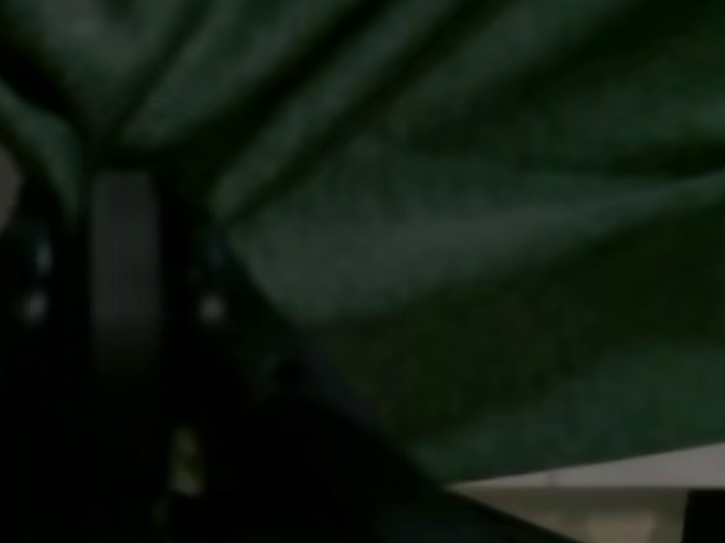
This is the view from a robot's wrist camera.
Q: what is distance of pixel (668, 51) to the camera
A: Roughly 19.0 cm.
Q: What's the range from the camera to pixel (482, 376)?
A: Roughly 17.3 cm.
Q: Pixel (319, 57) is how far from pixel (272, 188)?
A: Roughly 2.2 cm.
